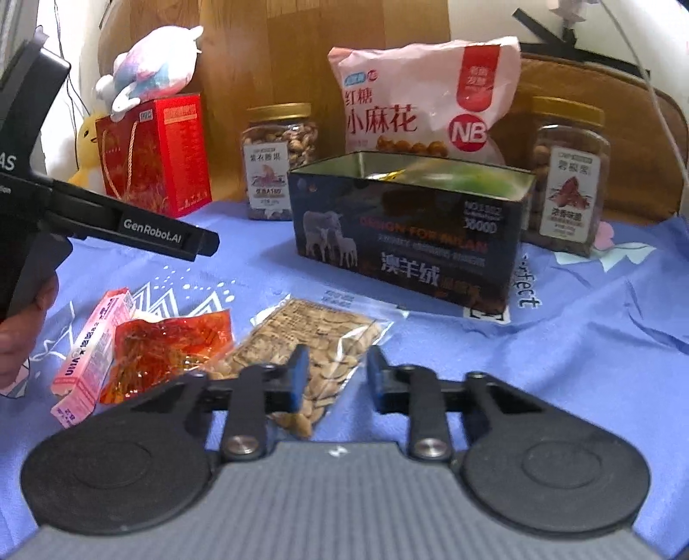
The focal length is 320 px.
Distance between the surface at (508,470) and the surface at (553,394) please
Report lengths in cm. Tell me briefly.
12.3 centimetres
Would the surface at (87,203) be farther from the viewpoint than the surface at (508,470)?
yes
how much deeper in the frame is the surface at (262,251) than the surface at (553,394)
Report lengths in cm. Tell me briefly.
19.7 centimetres more distance.
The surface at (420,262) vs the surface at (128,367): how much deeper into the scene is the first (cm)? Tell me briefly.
7.5 centimetres, approximately.
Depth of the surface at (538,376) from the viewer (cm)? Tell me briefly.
Roughly 14.0 centimetres from the viewpoint.
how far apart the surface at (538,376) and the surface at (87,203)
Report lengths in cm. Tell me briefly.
Straight line: 23.0 centimetres.
